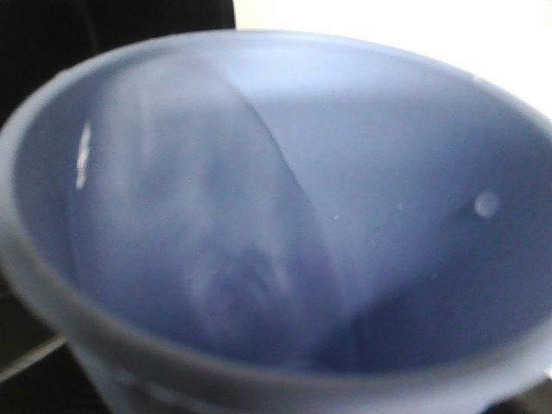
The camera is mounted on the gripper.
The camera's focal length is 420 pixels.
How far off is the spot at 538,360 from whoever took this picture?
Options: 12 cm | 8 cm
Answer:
8 cm
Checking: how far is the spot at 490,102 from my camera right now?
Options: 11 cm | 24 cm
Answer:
11 cm
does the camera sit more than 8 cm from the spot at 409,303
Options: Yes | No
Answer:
Yes
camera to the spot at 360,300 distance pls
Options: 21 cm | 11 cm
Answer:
11 cm
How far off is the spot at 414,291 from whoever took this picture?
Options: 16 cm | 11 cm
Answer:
11 cm
